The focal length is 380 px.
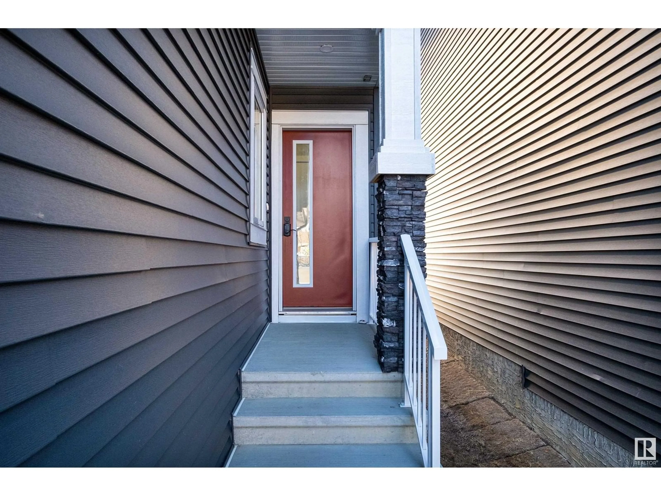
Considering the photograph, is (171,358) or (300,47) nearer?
(171,358)

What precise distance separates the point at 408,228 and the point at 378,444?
1245 mm

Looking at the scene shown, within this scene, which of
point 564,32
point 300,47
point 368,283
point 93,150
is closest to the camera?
point 93,150

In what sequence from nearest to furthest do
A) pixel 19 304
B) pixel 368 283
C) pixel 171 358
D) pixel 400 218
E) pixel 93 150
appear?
pixel 19 304 → pixel 93 150 → pixel 171 358 → pixel 400 218 → pixel 368 283

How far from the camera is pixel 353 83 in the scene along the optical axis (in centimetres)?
402

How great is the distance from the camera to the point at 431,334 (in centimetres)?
163

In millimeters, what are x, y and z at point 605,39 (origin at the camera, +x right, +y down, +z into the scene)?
(1773, -1345, 2449)

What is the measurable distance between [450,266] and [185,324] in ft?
14.3

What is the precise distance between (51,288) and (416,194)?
200 cm

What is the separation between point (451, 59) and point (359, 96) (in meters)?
1.87

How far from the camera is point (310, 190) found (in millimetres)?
4066

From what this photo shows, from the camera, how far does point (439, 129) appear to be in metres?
5.68

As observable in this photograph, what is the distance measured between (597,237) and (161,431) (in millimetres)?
2726

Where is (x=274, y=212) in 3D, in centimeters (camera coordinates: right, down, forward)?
(-59, -37, 399)

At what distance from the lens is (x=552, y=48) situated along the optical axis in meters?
2.96

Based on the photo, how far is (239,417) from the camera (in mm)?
2113

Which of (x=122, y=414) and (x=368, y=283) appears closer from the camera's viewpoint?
(x=122, y=414)

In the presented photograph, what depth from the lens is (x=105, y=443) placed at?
90cm

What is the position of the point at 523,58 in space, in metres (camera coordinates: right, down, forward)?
(1.72, -1.68, 3.38)

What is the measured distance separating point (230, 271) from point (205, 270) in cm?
48

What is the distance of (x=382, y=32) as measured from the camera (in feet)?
7.93

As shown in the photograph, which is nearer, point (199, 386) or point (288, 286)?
point (199, 386)

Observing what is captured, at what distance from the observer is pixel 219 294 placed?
1.93 m
